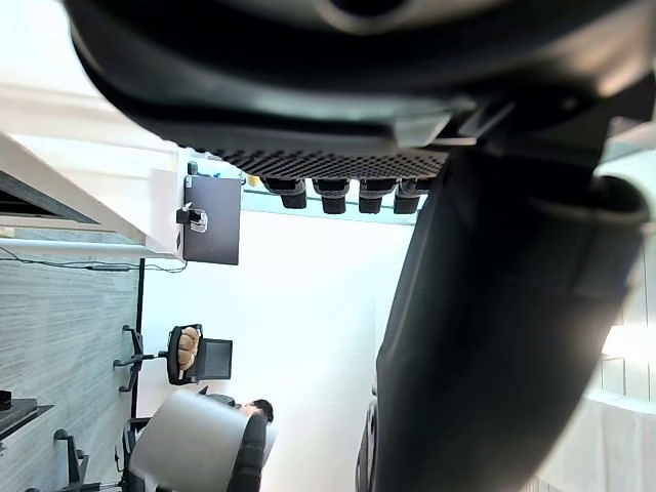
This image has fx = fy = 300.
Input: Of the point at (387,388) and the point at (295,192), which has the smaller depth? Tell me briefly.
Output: Going with the point at (387,388).
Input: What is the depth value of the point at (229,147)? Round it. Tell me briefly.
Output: 6 centimetres, roughly.
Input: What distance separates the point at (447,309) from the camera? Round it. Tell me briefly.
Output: I'd say 5 centimetres.
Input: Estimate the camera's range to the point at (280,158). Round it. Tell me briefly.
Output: About 7 centimetres.
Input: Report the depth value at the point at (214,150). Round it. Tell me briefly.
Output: I'd say 6 centimetres.
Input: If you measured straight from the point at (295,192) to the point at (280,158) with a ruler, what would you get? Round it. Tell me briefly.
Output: About 5 centimetres apart.
